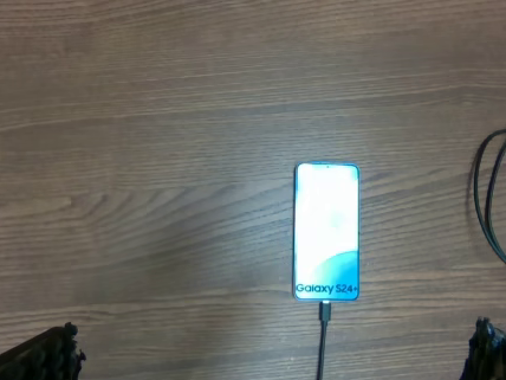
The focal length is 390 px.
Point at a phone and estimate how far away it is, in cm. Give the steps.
Location: (326, 181)
Opposite edges: (326, 162), (326, 300)
Size in pixels = 300 − 162 = 138 px
Real size ≈ 15.8 cm
Depth = focal length × real size ÷ size in pixels = 390 × 15.8 ÷ 138 = 44.7 cm
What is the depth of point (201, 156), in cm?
45.1
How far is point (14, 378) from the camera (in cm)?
7.1
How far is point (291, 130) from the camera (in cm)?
46.2
